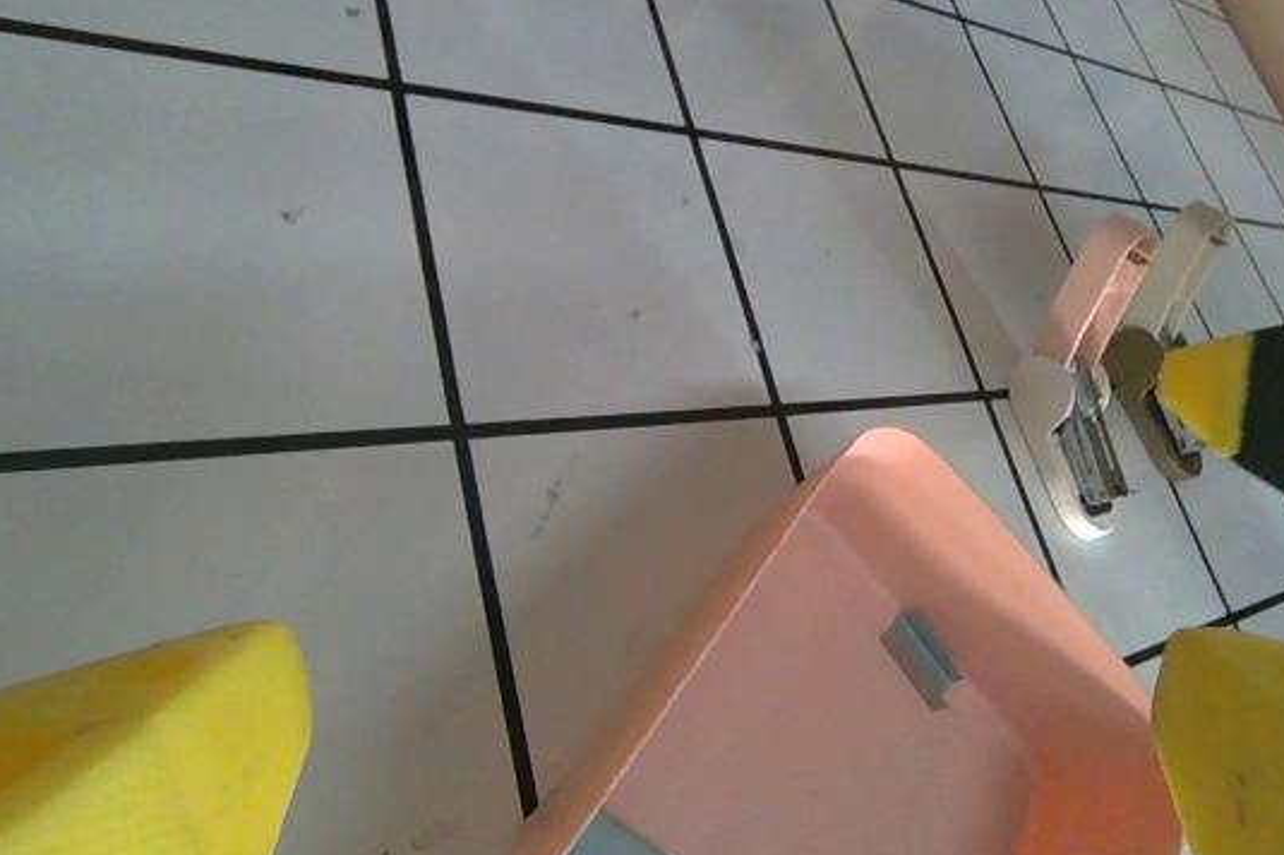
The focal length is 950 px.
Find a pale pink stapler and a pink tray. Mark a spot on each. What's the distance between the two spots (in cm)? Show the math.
Pale pink stapler: pixel (1062, 390), depth ~ 33.7 cm
Pink tray: pixel (778, 755), depth ~ 23.0 cm
Difference across the image ~ 13.5 cm
Depth difference = 33.7 - 23.0 = 10.7 cm
Total distance = sqrt(difference across the image**2 + depth difference**2) = sqrt(13.5**2 + 10.7**2) = 17.2 cm
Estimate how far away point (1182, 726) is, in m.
0.090
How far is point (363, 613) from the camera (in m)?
0.193
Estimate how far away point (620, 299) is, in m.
0.269
